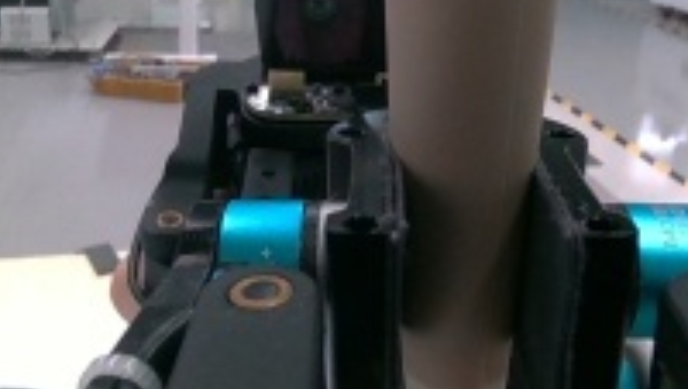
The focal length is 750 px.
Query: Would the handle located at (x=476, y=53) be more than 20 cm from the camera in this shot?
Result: no
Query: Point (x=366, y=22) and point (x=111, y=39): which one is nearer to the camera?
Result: Should be point (x=366, y=22).
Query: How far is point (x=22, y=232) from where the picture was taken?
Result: Its depth is about 191.0 cm.
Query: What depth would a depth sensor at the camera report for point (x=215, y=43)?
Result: Approximately 361.3 cm.
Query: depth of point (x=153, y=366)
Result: 7.1 cm, roughly.
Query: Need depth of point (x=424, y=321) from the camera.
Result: It's 9.7 cm away.
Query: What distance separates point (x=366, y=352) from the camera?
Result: Depth: 8.0 cm.
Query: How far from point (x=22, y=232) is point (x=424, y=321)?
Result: approx 198.8 cm
